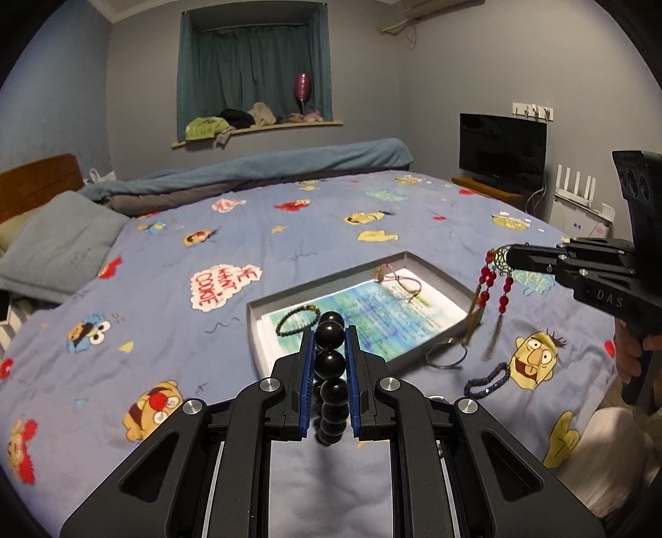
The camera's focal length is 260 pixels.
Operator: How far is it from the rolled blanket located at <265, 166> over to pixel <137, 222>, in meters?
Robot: About 0.66 m
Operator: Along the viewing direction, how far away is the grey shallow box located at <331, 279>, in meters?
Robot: About 0.41 m
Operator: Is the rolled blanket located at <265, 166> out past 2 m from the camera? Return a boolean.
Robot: False
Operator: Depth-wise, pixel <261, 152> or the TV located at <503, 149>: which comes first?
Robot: The TV located at <503, 149>
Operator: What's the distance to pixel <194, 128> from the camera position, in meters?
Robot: About 1.71 m
